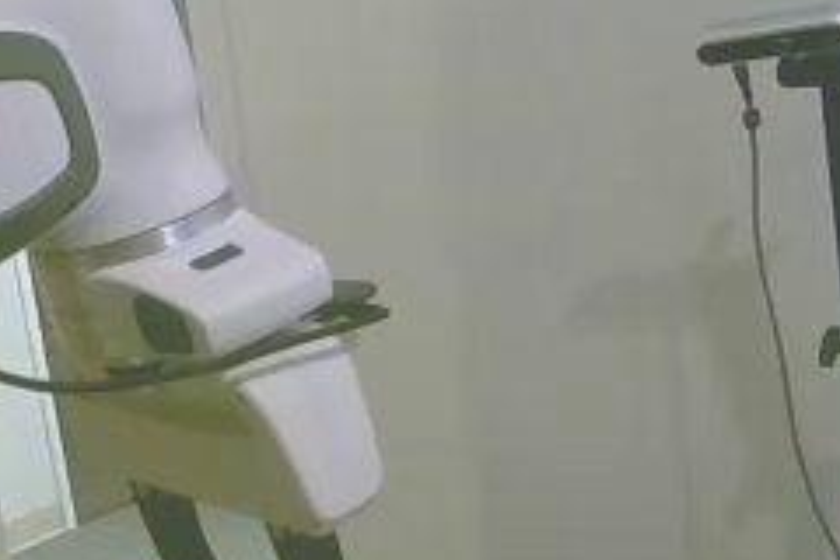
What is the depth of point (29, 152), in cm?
47.5
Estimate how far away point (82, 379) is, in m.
0.636
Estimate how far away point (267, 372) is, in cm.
50.9
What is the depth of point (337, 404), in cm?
52.3
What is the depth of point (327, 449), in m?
0.521
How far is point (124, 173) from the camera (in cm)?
52.0
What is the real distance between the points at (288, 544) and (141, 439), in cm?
9.0
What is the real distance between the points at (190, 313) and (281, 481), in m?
0.077
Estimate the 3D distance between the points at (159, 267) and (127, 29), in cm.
8.8
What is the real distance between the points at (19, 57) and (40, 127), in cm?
2.4
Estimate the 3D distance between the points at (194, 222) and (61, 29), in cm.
8.7
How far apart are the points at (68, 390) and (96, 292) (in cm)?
12.3
